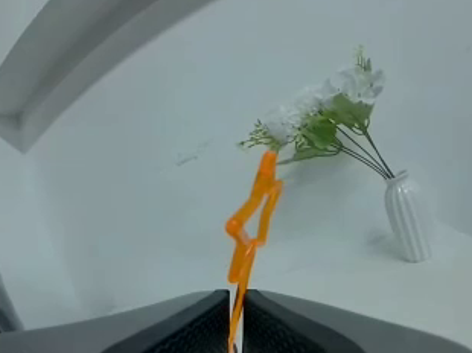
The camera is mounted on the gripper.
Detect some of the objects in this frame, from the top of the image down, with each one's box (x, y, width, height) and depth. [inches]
1. white artificial flower: [326, 67, 59, 38]; 8.8 in
2. white artificial flower: [292, 87, 41, 30]; 10.6 in
3. white artificial flower: [262, 107, 41, 39]; 10.7 in
4. white ribbed vase: [385, 170, 50, 92]; 10.2 in

